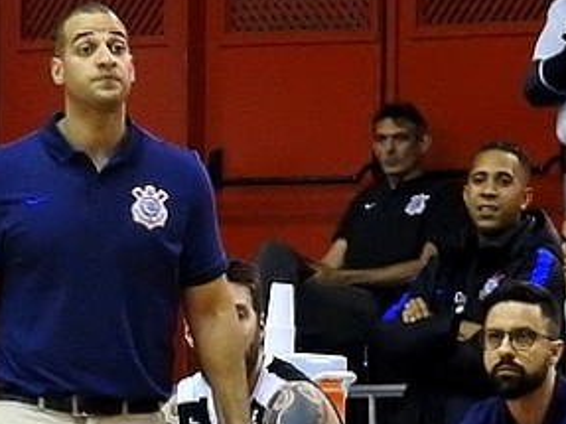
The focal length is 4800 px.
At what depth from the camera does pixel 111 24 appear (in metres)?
13.9

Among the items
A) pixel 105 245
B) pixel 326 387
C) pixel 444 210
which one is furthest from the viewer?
pixel 444 210

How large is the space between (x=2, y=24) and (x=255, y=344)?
981 cm

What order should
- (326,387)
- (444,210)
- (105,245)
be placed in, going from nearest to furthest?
(105,245)
(326,387)
(444,210)

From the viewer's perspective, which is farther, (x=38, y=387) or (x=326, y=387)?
(x=326, y=387)

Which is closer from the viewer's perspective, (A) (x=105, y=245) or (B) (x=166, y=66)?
(A) (x=105, y=245)

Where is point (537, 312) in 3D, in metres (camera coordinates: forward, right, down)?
(15.44, 0.82, 0.32)

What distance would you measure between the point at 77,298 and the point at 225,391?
71cm

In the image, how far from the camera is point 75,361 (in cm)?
1348

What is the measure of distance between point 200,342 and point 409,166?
8153 millimetres

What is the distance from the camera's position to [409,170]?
2213cm

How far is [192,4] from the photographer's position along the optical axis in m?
24.5

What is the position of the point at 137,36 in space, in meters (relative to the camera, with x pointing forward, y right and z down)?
(24.79, -0.75, -0.91)

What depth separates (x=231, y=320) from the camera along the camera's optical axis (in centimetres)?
1400

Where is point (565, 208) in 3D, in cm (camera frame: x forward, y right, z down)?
(2229, 131, -2)

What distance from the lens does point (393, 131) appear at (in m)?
22.1

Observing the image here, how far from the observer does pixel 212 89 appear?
2461 centimetres

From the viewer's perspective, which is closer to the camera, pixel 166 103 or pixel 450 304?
pixel 450 304

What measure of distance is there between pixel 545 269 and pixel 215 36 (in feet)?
19.9

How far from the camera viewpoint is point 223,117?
965 inches

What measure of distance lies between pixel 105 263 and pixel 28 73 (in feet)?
38.5

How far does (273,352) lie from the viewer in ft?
62.2

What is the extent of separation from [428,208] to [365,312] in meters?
1.24
